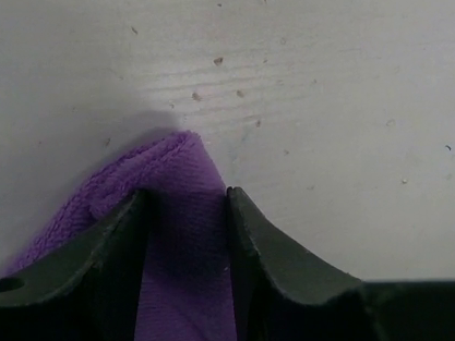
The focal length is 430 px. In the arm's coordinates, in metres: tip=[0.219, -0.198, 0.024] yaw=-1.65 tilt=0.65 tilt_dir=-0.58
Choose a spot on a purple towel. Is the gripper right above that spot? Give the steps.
Purple towel: pixel (186, 324)
Where the gripper would land: (187, 193)
Gap right in the image ≈ 0.001 m
Gap up in the image ≈ -0.059 m
Image right, in the arm's axes = (cos(yaw), sin(yaw)) = (cos(-1.65), sin(-1.65)) = (-0.079, -0.997)
Image up, in the arm's axes = (-sin(yaw), cos(yaw)) = (0.997, -0.079)
Move = gap right × image right + gap up × image up = 0.001 × (-0.079, -0.997) + (-0.059) × (0.997, -0.079) = (-0.059, 0.004) m
New position = tip + move = (0.219, -0.198) + (-0.059, 0.004) = (0.160, -0.194) m
Distance to move = √((-0.059)² + 0.004²) = 0.059 m
Lined up (within 0.02 m)? 0.059 ≥ 0.02, so no
